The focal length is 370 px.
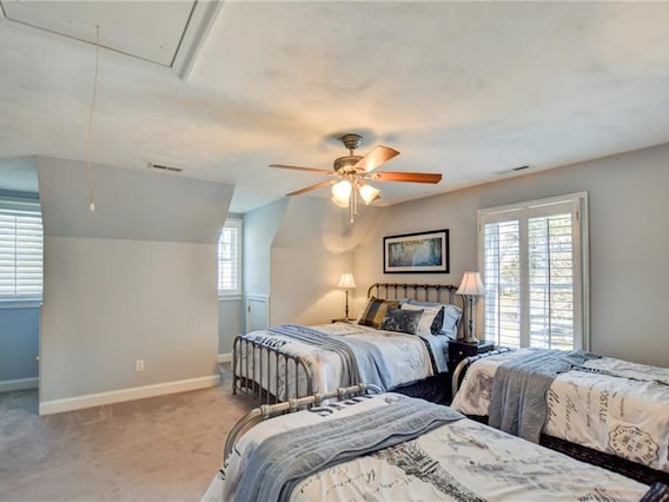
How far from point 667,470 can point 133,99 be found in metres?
3.59

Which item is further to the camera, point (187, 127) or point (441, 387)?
point (441, 387)

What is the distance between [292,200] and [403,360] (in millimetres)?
2470

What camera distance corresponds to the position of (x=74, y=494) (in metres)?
2.28

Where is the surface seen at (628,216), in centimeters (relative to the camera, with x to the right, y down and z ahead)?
(247, -29, 324)

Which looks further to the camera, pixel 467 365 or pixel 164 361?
pixel 164 361

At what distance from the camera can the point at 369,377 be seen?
3271 mm

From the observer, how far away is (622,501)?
1265 millimetres

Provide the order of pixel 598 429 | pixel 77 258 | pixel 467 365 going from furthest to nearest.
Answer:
pixel 77 258 > pixel 467 365 > pixel 598 429

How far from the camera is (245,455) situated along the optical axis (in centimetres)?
156

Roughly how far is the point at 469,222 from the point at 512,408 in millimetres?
2307

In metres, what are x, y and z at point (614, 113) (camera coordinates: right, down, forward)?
(1.79, -0.88, 2.46)

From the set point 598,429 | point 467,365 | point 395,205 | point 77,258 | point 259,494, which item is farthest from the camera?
point 395,205

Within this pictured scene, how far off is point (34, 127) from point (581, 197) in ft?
14.7

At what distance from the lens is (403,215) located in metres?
5.27

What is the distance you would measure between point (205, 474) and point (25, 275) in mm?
3670

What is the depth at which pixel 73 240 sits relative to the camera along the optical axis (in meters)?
3.77

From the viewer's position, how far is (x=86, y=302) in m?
3.83

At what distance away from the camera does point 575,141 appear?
299cm

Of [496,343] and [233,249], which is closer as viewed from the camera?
[496,343]

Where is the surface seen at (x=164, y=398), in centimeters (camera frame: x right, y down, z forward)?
(-188, 163, 403)

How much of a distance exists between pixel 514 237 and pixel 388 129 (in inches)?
83.5

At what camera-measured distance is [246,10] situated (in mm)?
1399
